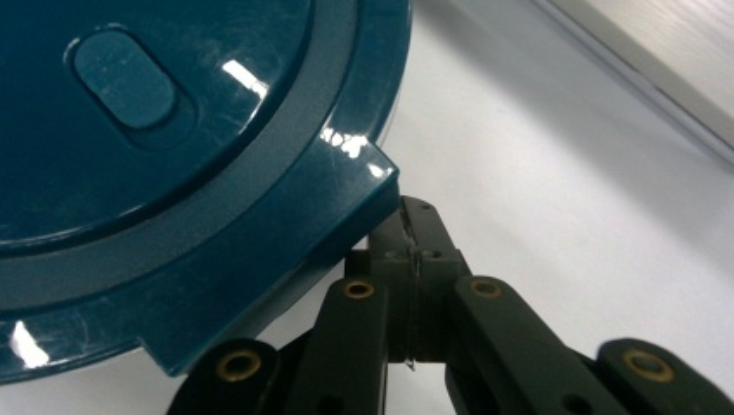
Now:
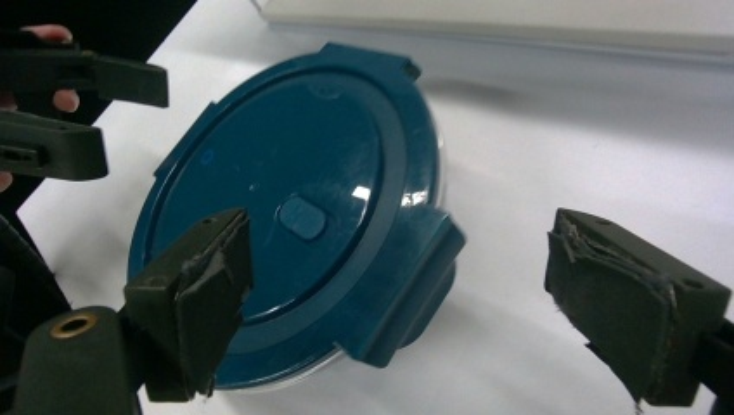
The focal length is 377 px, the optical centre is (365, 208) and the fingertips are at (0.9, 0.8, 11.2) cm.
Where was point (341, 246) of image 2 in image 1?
[195, 161]
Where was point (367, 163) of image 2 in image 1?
[283, 26]
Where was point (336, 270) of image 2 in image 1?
[175, 201]
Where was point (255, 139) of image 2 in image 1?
out of view
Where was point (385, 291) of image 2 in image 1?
[259, 267]
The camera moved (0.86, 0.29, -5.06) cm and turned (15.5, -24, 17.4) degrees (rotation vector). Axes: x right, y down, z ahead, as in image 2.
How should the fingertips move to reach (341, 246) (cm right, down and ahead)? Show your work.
Match in image 1: (195, 161)
Lens distortion: small
With the camera's turn undone = (195, 161) rotated by (-15.5, 24, -17.4) degrees = (370, 289)
Shift in y = 289 − 246 = 43 px
Pixels from centre = 289 − 208 = 81 px
Depth = (focal length × move down − pixels from centre × move ahead) / shift = (377 × 0.29 − 81 × (-5.06)) / 43 = (109.33 − (-409.86)) / 43 = 519.19 / 43 = 12.1 cm
Right of the camera = (x − centre x) × depth / focal length = (341 − 365) × 12.1 / 377 = -0.8 cm
Down from the camera = (y − centre y) × depth / focal length = (246 − 208) × 12.1 / 377 = 1.2 cm
From the fingertips = (right, down, depth) − fingertips = (-0.8, 1.2, 12.1) − (0.9, 0.8, 11.2) = (-1.7, 0.4, 0.9) cm
Would the fingertips close on that exact spot? maybe
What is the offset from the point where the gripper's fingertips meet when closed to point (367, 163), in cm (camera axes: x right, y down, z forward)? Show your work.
Match in image 1: (283, 26)
Lens distortion: small
With the camera's turn undone = (283, 26) rotated by (-15.5, 24, -17.4) degrees = (411, 148)
Shift in x = 411 − 367 = 44 px
Pixels from centre = 411 − 365 = 46 px
Depth = (focal length × move right − pixels from centre × move ahead) / shift = (377 × 0.86 − 46 × (-5.06)) / 44 = (324.22 − (-232.76)) / 44 = 556.98 / 44 = 12.7 cm
Right of the camera = (x − centre x) × depth / focal length = (367 − 365) × 12.7 / 377 = 0.1 cm
Down from the camera = (y − centre y) × depth / focal length = (163 − 208) × 12.7 / 377 = -1.5 cm
From the fingertips = (right, down, depth) − fingertips = (0.1, -1.5, 12.7) − (0.9, 0.8, 11.2) = (-0.8, -2.3, 1.5) cm
Would the fingertips close on that exact spot? no
